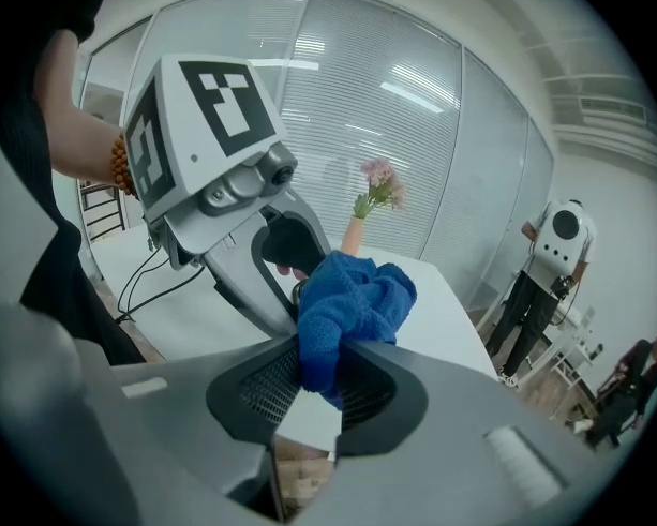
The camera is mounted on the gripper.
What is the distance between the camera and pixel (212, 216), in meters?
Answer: I'd say 0.078m.
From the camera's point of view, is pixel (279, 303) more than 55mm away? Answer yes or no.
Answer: Yes
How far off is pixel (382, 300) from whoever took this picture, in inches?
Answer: Its depth is about 4.7in.
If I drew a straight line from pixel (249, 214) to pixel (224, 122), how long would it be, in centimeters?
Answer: Around 5.7cm, point to point.
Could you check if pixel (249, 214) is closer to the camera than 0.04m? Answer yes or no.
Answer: No
